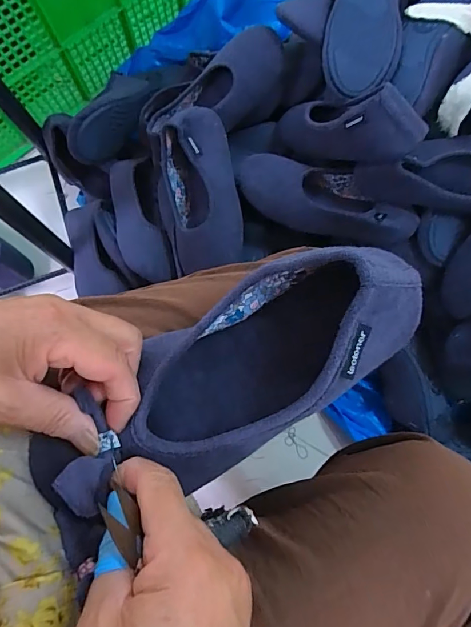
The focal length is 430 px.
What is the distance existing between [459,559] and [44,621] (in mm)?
233

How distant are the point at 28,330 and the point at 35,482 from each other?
0.11 metres

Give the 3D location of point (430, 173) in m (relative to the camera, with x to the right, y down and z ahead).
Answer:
(0.256, -0.184, 0.551)

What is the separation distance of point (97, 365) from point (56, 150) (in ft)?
2.06

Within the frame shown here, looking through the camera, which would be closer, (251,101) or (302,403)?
(302,403)

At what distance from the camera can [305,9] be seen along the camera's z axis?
0.58 metres

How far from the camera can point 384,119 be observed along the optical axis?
47.7cm

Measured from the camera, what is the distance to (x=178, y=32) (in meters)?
0.90

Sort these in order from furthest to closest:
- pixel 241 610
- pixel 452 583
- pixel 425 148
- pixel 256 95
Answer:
pixel 256 95 → pixel 425 148 → pixel 452 583 → pixel 241 610

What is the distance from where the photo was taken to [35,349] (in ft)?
0.70

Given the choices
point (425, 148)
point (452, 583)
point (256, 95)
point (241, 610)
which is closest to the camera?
point (241, 610)

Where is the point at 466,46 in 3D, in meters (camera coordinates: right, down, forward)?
(0.311, -0.360, 0.555)

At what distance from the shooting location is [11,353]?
8.34 inches

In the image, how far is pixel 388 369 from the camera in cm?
74.2

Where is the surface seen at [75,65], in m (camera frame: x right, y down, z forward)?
(-0.337, -0.526, 0.883)

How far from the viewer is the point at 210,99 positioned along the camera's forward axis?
24.79 inches

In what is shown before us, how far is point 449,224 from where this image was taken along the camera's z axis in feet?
1.91

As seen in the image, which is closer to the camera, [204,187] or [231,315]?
[231,315]

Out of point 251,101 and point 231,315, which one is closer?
point 231,315

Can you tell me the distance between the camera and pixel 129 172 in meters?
0.67

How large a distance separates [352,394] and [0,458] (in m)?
0.59

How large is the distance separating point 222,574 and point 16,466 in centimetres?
14.6

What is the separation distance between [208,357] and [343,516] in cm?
13.5
